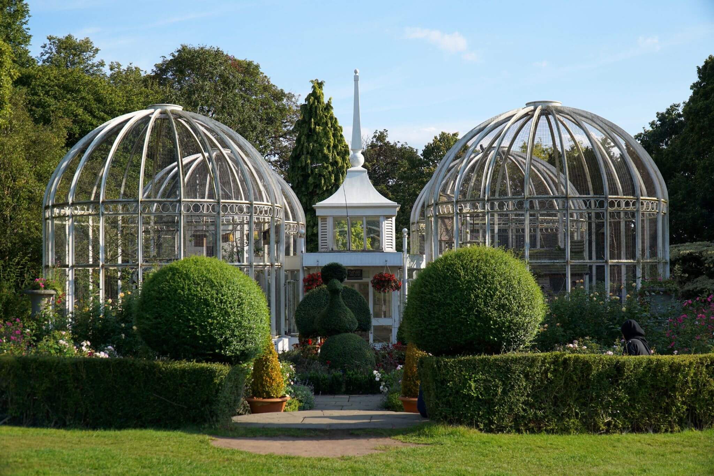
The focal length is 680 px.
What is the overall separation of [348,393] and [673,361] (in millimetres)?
6038

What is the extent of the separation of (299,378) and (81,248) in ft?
23.5

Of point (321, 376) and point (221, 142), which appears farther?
point (221, 142)

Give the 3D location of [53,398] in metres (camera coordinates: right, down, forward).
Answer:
(-3.97, 2.09, 8.85)

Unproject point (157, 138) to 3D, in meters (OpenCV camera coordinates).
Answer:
(-5.15, -2.55, 17.44)

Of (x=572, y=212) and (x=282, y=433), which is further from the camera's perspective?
(x=572, y=212)

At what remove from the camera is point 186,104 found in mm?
33156

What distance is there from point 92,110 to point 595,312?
22.7 meters

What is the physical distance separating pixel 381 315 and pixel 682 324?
9228 millimetres

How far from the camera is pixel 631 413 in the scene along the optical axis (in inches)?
350

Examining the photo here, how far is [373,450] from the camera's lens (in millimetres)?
7855

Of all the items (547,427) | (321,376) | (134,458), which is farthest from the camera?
(321,376)

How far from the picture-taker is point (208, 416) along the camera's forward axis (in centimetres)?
877

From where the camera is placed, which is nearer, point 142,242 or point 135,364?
point 135,364

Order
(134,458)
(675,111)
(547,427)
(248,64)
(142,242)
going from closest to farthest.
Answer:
1. (134,458)
2. (547,427)
3. (142,242)
4. (675,111)
5. (248,64)

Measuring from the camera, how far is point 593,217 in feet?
55.7

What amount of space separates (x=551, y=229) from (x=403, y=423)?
1186 cm

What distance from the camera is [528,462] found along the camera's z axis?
7.24 metres

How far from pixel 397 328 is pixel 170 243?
676 cm

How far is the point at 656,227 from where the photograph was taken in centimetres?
1759

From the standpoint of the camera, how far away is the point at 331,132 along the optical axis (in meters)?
32.2

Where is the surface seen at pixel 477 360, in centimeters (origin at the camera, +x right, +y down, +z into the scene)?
(155, 158, 874)

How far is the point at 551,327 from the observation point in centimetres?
1290
